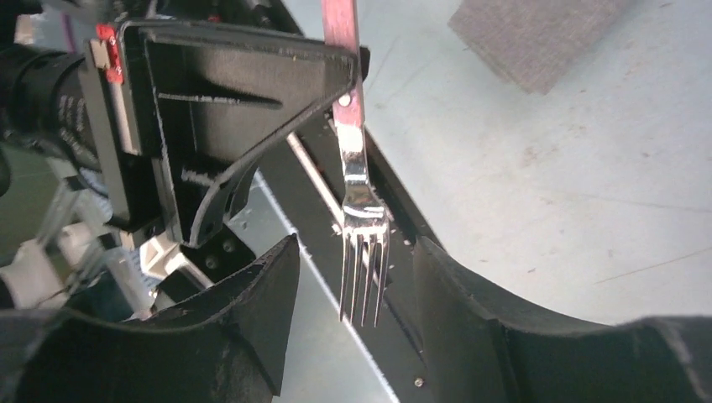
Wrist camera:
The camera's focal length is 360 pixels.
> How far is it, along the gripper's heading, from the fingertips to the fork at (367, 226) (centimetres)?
1.2
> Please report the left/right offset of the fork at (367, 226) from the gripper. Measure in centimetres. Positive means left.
-0.5
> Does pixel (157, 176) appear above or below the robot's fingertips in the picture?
above
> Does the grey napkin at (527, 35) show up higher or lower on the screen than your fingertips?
higher
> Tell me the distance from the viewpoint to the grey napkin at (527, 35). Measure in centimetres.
24.2
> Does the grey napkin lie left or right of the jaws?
right
